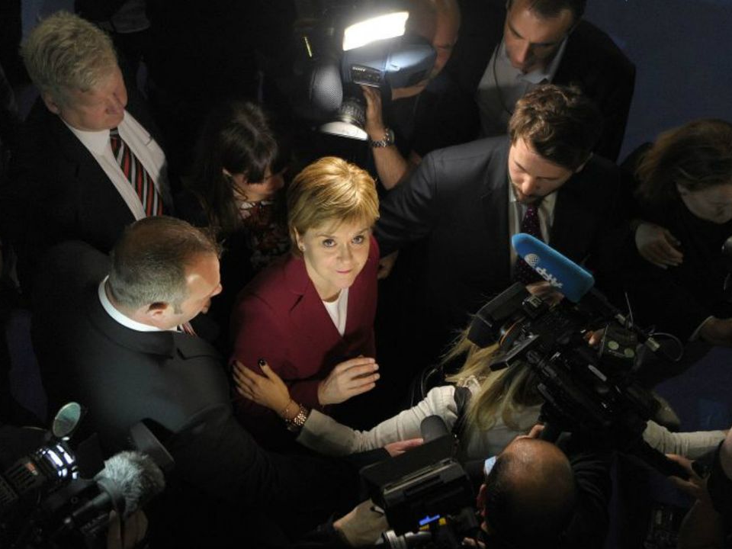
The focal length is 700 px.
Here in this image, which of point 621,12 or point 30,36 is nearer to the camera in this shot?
point 30,36

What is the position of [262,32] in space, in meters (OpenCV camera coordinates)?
(-0.48, -1.13, 3.27)

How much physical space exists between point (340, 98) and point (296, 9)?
1245 mm

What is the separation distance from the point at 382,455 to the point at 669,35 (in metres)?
3.76

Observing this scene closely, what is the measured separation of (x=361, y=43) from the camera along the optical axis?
7.80ft

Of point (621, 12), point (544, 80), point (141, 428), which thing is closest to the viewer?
point (141, 428)

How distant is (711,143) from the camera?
2277mm

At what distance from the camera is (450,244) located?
2.54 m

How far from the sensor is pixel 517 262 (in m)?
2.45

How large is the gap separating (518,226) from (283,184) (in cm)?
85

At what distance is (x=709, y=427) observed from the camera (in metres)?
3.15

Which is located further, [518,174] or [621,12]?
[621,12]

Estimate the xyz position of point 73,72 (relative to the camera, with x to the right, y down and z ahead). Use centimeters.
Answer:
(-94, -65, 229)

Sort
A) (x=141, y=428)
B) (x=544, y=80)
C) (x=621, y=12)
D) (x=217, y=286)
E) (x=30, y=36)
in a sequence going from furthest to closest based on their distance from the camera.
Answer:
1. (x=621, y=12)
2. (x=544, y=80)
3. (x=30, y=36)
4. (x=217, y=286)
5. (x=141, y=428)

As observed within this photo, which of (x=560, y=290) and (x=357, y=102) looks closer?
(x=560, y=290)

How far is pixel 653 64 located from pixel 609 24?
39 centimetres

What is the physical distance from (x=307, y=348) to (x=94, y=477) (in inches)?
33.3

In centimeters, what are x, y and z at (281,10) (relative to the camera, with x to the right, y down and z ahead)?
(-39, -122, 325)

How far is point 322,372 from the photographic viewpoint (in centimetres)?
238

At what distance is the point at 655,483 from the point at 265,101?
2.39 m

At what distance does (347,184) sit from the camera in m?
2.19

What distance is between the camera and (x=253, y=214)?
2519 millimetres

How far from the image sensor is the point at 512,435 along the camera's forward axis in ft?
6.68
